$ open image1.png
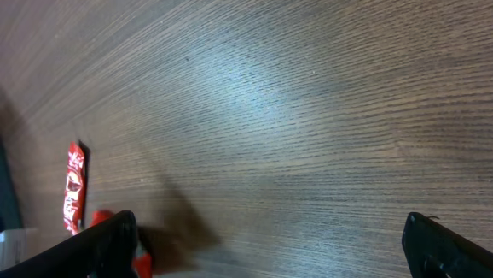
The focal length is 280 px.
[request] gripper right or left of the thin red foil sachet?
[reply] right
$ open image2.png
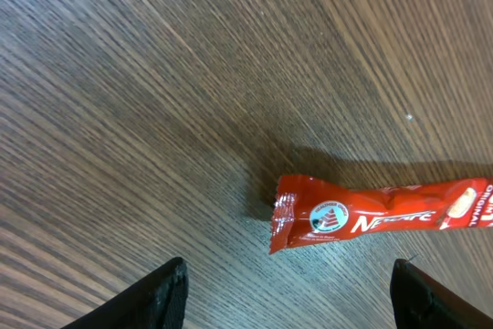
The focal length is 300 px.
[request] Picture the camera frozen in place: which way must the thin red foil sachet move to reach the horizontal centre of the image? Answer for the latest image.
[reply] left
